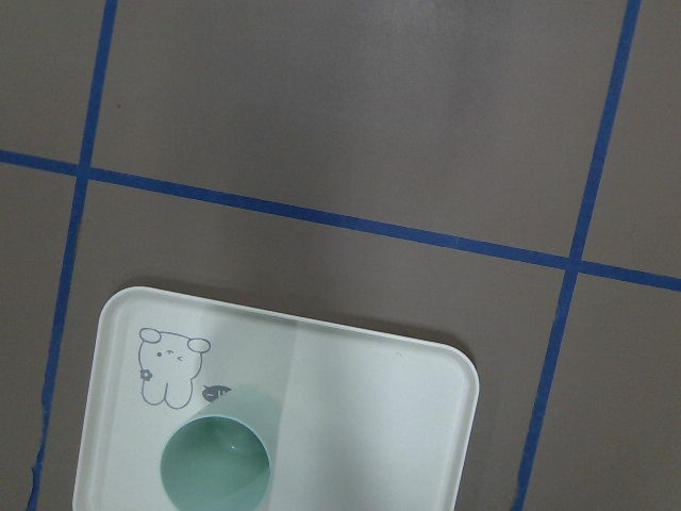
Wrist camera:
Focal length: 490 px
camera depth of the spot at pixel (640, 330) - 0.390 meters
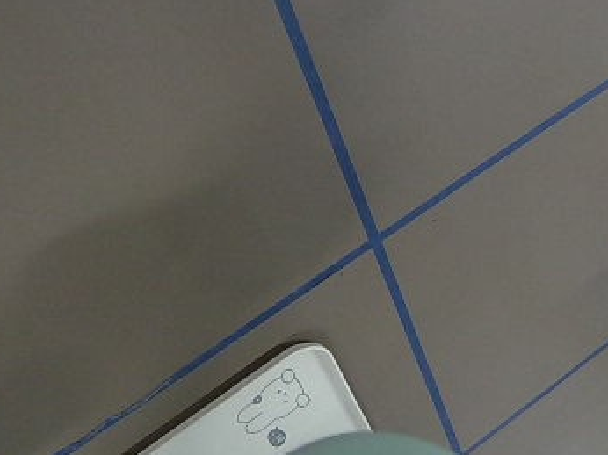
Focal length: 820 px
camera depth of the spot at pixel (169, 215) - 0.569 meters
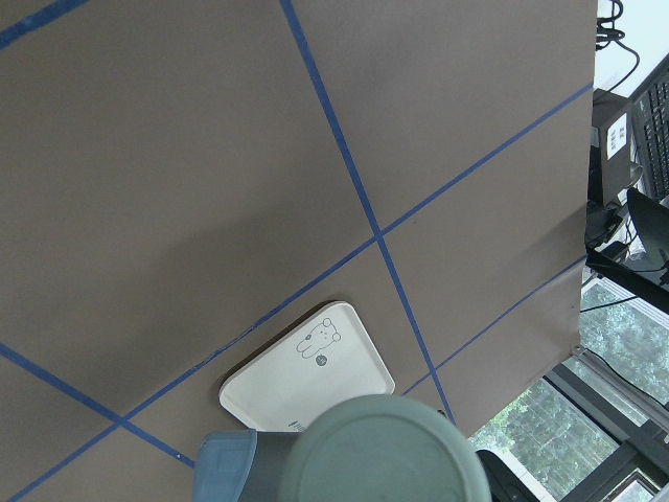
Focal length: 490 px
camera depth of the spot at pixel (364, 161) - 0.568 meters
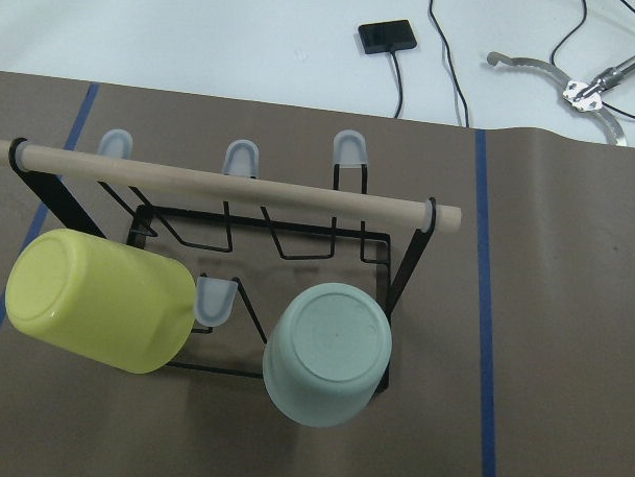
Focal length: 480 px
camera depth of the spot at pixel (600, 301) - 0.417 meters
